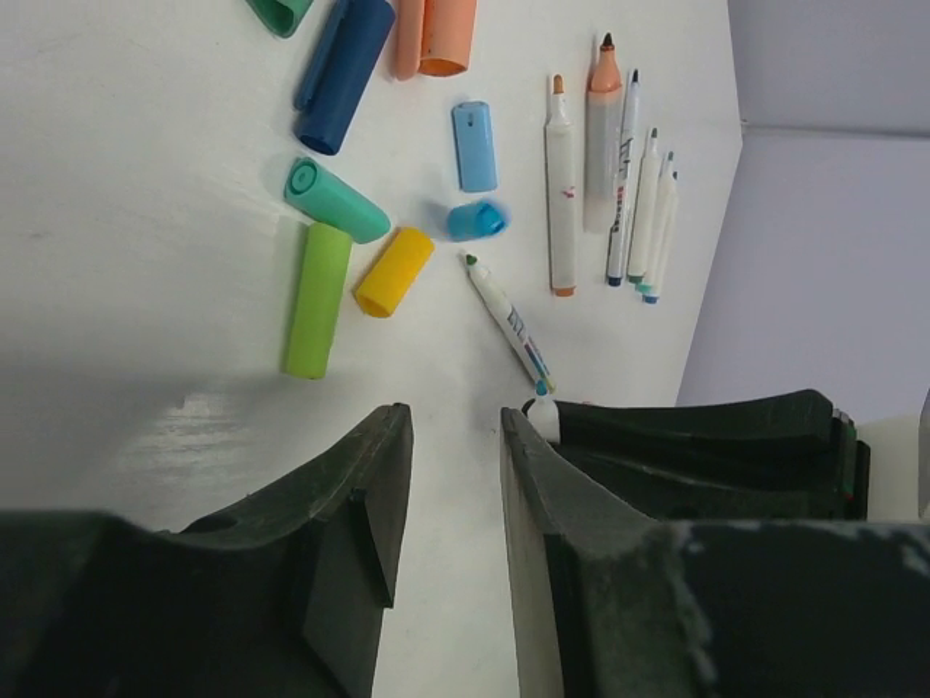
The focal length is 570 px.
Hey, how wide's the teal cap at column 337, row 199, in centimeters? 1.2
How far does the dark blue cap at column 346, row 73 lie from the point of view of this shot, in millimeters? 142
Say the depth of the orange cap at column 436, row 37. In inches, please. 6.1
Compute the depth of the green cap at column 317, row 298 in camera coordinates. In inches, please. 6.1
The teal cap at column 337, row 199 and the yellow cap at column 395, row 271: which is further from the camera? yellow cap
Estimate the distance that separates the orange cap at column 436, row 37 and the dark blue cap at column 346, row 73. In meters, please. 0.031
